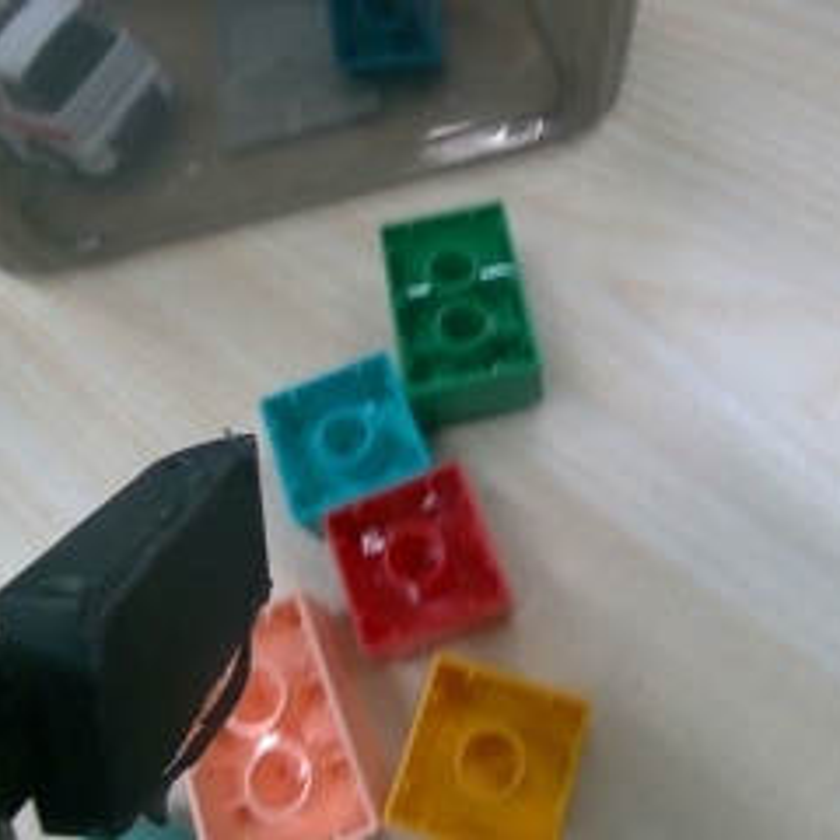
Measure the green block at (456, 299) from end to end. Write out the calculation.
Actual size: about 5.2 cm
Endpoints: (437, 214), (482, 415)
Size in pixels = sqrt((482 - 437)^2 + (415 - 214)^2) = 206 px
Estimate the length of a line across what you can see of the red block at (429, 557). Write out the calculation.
Actual size: about 3.1 cm
Endpoints: (349, 589), (486, 536)
Size in pixels = sqrt((486 - 349)^2 + (589 - 536)^2) = 147 px
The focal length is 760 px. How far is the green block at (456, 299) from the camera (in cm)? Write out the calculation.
Distance from the camera = focal length * actual size / size in pixels = 760 * 5.2 / 206 = 19.2 cm
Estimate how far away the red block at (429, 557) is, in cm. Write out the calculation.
Distance from the camera = focal length * actual size / size in pixels = 760 * 3.1 / 147 = 16.0 cm
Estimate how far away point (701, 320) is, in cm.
19.9
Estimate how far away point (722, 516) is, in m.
0.178
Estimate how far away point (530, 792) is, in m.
0.143
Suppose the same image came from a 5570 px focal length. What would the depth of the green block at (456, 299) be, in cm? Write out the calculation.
Distance from the camera = focal length * actual size / size in pixels = 5570 * 5.2 / 206 = 140.6 cm
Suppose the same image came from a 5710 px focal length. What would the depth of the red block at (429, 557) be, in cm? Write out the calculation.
Distance from the camera = focal length * actual size / size in pixels = 5710 * 3.1 / 147 = 120.4 cm
